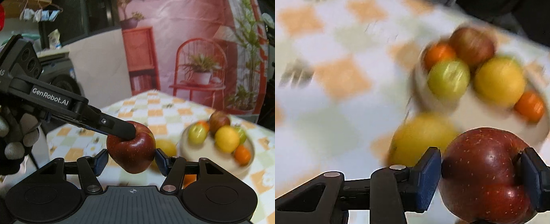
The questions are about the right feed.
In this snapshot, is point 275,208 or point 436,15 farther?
point 436,15

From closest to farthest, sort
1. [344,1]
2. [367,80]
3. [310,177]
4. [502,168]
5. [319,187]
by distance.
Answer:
[319,187] → [502,168] → [310,177] → [367,80] → [344,1]

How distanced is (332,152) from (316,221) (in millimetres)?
204

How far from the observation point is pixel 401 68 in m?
0.381

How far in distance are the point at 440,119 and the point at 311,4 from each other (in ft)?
0.861

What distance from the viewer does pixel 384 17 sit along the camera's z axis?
44.1cm

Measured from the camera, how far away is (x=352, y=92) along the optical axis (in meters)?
0.326

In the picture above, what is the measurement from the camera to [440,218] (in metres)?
0.266

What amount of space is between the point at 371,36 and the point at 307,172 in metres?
0.217

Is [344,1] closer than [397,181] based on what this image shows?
No

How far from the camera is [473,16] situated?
1.503 meters

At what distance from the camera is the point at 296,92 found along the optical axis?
0.976 feet

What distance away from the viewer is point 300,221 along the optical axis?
73 millimetres

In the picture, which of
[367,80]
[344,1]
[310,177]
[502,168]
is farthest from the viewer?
[344,1]

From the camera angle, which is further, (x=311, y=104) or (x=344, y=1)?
(x=344, y=1)

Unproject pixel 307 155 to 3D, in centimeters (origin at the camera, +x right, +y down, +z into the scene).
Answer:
(-9.6, 4.0, 26.0)

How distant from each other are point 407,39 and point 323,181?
13.73 inches

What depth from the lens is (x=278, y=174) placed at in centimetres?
23.7

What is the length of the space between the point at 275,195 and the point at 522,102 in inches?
12.38

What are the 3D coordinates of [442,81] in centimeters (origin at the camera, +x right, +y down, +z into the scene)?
(3.3, -3.3, 33.4)

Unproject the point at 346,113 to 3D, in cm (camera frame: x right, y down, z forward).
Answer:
(-6.8, 0.2, 30.6)

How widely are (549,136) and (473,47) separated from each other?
0.167 meters

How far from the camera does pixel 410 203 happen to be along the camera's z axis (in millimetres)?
106
